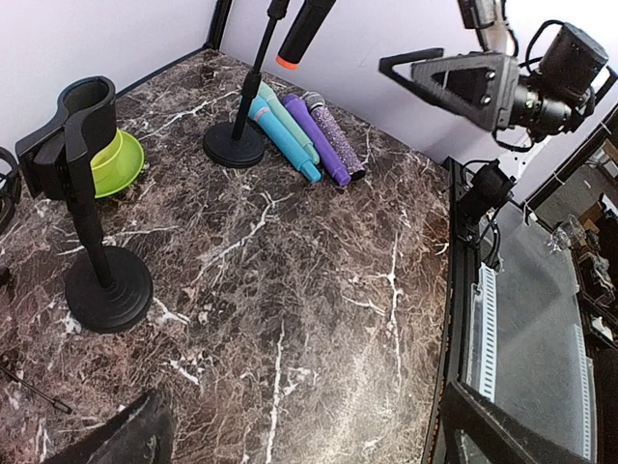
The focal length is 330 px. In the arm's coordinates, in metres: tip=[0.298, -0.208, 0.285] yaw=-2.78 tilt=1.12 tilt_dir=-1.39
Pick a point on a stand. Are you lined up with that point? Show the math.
Stand: at (108, 285)
Going straight down, the gripper lands at: (216, 439)
Error right in the image ≈ -0.143 m
Error up in the image ≈ 0.142 m
Image right, in the arm's axes = (cos(yaw), sin(yaw)) = (cos(-2.78), sin(-2.78)) = (-0.935, -0.354)
Image up, in the arm's axes = (-sin(yaw), cos(yaw)) = (0.354, -0.935)
Move = error right * image right + error up * image up = -0.143 * (-0.935, -0.354) + 0.142 * (0.354, -0.935) = (0.184, -0.082) m
New position = tip + move = (0.298, -0.208) + (0.184, -0.082) = (0.482, -0.290) m
Length of the move = sqrt(0.184^2 + (-0.082)^2) = 0.201 m
Lined up (within 0.02 m)? 0.201 >= 0.02, so no
